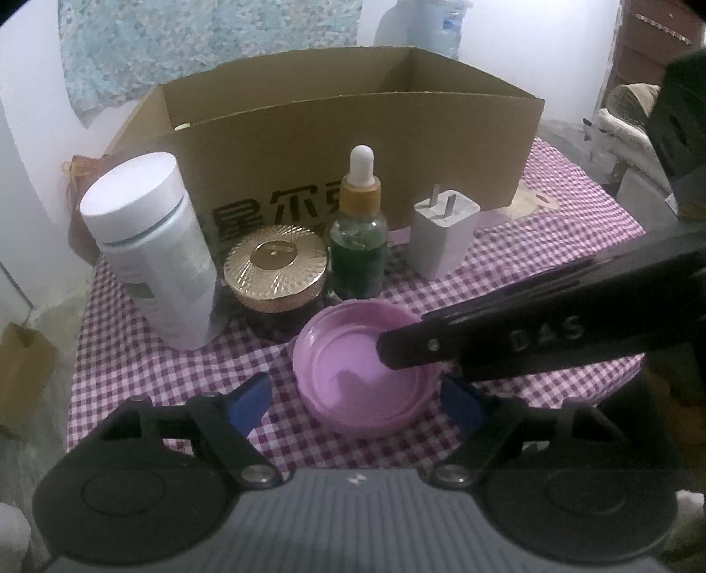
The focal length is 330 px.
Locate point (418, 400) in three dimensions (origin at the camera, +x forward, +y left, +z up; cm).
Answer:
(15.2, -3.2, -4.8)

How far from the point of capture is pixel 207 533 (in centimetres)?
4.2

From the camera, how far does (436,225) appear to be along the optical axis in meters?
0.193

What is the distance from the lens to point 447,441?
156mm

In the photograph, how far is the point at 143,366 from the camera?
17.7 centimetres

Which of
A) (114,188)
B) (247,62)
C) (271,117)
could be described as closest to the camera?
(114,188)

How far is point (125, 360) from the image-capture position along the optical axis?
0.178m

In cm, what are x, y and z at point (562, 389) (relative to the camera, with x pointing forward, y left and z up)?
(16.9, -13.1, -5.5)

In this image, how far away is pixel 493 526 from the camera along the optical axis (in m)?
0.043

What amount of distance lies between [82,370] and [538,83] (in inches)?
95.26

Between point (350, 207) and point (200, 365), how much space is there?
0.127 meters

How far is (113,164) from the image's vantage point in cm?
13.2

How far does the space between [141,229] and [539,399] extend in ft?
0.749

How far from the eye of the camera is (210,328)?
0.186 metres

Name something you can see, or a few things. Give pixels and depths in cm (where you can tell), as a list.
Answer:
- brown cardboard box [353, 132]: 17.6 cm
- white cylindrical bottle [150, 247]: 12.8 cm
- pink plastic lid [349, 375]
- checked-cloth counter [552, 247]: 25.2 cm

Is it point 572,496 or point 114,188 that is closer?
point 572,496

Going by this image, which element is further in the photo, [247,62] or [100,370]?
[247,62]

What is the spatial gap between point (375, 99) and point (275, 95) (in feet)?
0.737
